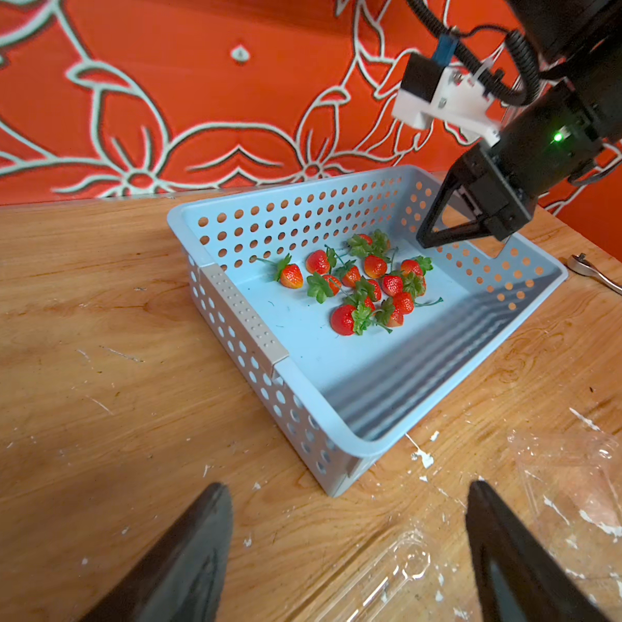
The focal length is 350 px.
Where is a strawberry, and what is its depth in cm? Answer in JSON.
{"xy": [348, 320], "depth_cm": 31.3}
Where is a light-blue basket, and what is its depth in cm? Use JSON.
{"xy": [348, 392], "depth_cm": 27.6}
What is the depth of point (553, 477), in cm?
27.1
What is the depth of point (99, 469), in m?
0.20
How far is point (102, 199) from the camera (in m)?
0.38
